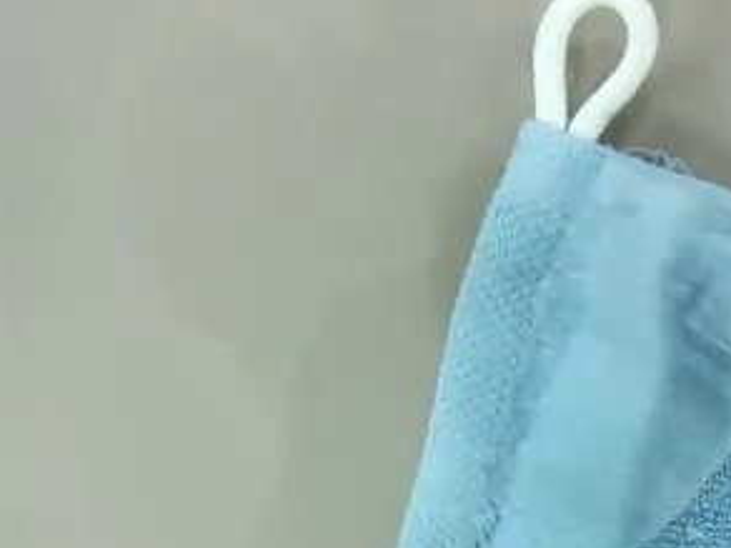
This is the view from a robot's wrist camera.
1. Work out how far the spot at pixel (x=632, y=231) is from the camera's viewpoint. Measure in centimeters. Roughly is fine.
16 cm
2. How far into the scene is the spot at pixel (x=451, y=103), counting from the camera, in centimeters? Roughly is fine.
18 cm
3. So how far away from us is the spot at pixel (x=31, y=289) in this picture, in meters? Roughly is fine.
0.22 m
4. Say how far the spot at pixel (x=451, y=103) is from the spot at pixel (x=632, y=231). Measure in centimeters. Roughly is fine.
5 cm
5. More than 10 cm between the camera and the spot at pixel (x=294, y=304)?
yes
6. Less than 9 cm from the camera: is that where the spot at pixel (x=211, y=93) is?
no
